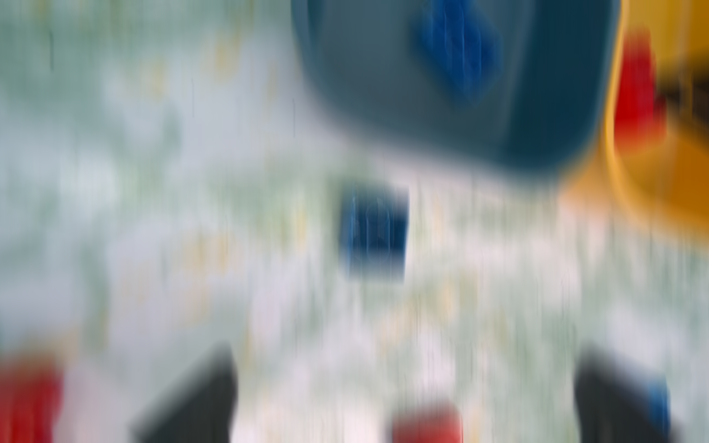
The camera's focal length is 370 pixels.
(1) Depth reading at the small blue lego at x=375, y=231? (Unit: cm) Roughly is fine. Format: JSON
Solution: {"result_cm": 20}
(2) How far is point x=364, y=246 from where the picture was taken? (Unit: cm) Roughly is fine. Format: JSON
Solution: {"result_cm": 20}
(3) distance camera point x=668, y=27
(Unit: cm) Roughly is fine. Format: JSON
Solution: {"result_cm": 27}
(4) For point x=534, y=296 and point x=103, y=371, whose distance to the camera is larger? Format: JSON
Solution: {"result": "point x=534, y=296"}
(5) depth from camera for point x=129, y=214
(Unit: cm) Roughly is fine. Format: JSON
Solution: {"result_cm": 19}
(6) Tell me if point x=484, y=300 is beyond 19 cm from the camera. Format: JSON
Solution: {"result": true}
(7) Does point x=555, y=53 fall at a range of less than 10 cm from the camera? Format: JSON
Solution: {"result": false}
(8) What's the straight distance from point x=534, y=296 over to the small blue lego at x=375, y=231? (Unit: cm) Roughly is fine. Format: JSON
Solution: {"result_cm": 13}
